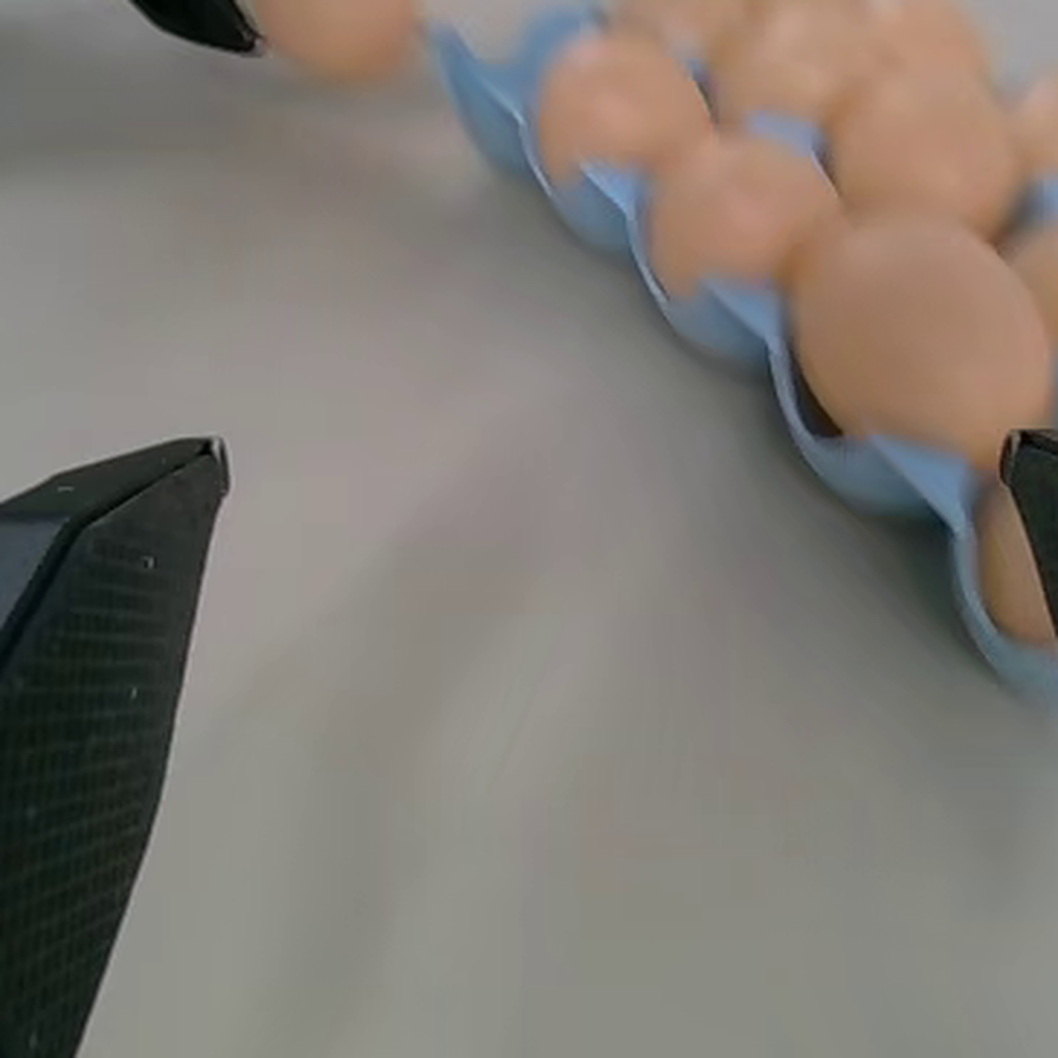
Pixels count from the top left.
Looking at the egg at [917, 331], how wide is it? I need it in millimetres.
=> 49 mm
What's the depth to the egg at [917, 331]? I need it in millimetres.
=> 201 mm
